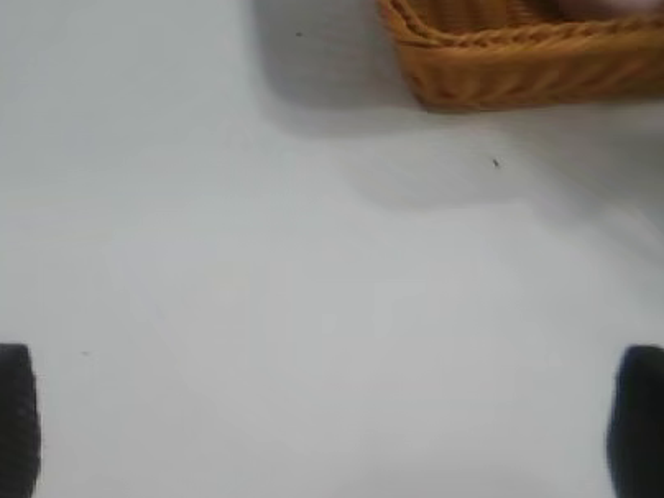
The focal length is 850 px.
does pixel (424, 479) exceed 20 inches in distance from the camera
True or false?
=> False
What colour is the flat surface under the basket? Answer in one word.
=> White
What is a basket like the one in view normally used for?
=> Holding or carrying things
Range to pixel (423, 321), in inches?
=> About 14.6 inches
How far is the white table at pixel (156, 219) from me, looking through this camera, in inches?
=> About 15.6 inches
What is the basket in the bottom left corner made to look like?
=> The basket is at the top right
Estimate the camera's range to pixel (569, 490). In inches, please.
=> About 13.1 inches
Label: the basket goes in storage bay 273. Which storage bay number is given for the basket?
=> The basket goes in storage bay 273.
